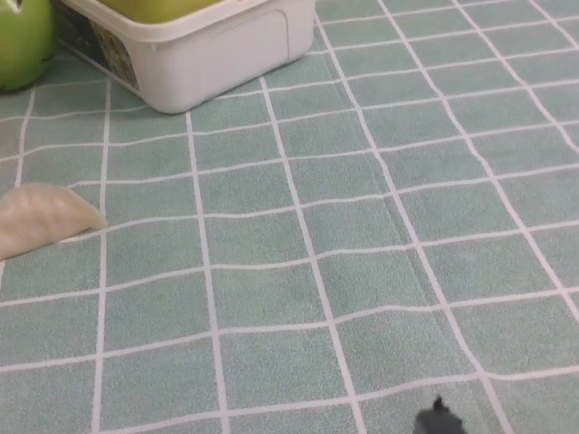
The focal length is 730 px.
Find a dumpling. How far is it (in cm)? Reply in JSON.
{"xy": [39, 214], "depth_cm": 34.3}
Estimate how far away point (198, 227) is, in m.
0.350
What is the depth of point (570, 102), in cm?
39.5
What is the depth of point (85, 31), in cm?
45.3
